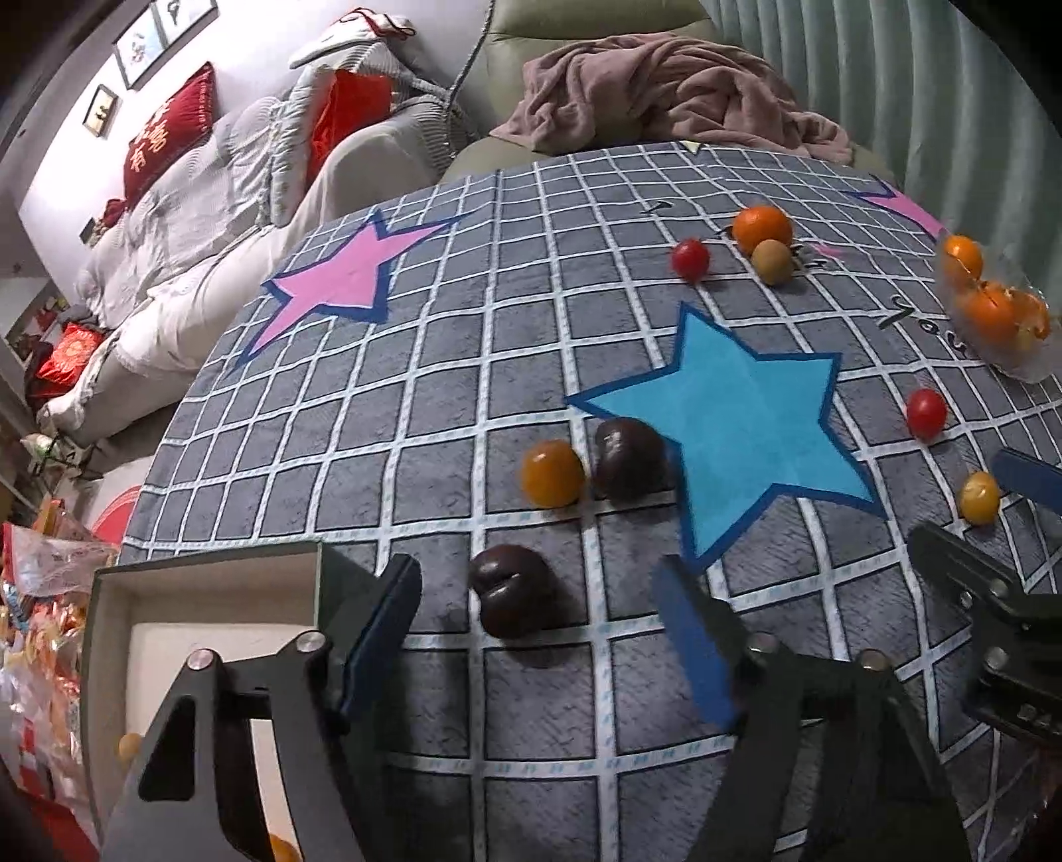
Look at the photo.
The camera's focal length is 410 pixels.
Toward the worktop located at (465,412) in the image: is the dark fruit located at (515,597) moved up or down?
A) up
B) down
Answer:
A) up
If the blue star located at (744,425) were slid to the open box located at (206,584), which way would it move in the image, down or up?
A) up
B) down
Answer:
B) down
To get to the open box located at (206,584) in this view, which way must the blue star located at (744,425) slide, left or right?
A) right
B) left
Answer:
B) left
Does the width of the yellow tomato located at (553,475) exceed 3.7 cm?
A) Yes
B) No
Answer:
B) No
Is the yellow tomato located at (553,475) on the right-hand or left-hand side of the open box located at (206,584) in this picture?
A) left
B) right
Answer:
B) right
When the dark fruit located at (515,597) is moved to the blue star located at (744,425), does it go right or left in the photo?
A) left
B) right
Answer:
B) right
